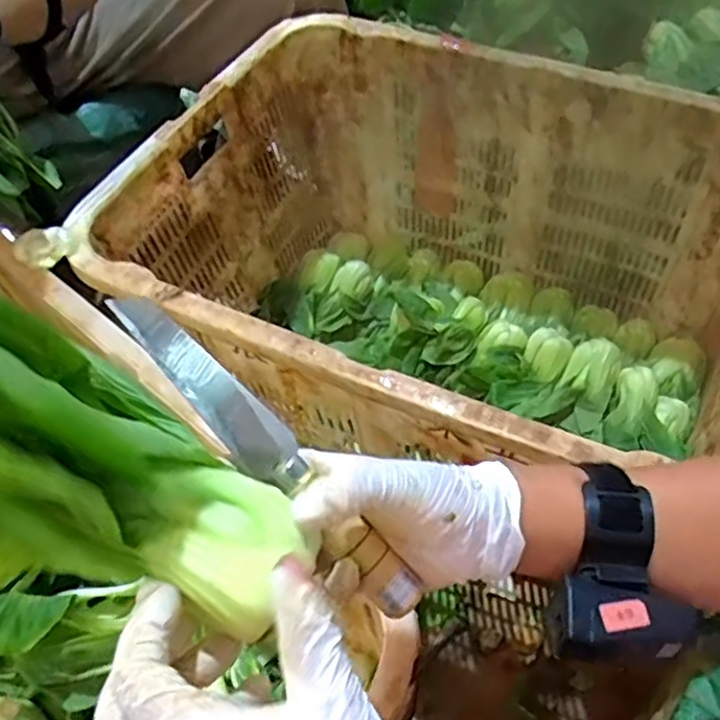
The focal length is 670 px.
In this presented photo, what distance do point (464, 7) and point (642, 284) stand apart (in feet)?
1.571

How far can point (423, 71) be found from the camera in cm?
82.8

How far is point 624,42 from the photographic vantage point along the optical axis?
3.368ft

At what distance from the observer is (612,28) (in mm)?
1027

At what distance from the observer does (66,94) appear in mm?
932

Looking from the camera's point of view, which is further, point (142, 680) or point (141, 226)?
point (141, 226)

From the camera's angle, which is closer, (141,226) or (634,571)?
(634,571)

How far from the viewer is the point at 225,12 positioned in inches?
33.84

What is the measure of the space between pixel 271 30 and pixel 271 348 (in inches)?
18.82

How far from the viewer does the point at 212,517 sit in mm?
279

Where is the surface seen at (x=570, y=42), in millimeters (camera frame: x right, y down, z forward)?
(297, -446, 939)

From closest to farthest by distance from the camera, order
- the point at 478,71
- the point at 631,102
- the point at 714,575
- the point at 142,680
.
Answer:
the point at 142,680, the point at 714,575, the point at 631,102, the point at 478,71

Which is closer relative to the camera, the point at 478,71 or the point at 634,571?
the point at 634,571

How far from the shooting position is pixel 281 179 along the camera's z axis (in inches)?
41.97

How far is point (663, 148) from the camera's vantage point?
74.3 cm

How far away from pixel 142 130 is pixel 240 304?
269mm

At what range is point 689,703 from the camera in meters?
0.475

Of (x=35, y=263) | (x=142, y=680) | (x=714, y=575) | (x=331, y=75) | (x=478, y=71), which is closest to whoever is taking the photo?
(x=142, y=680)

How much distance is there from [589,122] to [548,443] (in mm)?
473

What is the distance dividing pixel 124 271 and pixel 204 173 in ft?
0.777

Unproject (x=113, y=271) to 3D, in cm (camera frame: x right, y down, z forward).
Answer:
(-21.5, -7.7, 61.7)

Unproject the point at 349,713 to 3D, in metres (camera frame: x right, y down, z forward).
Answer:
(-0.003, 0.120, 0.222)

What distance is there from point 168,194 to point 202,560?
565 millimetres
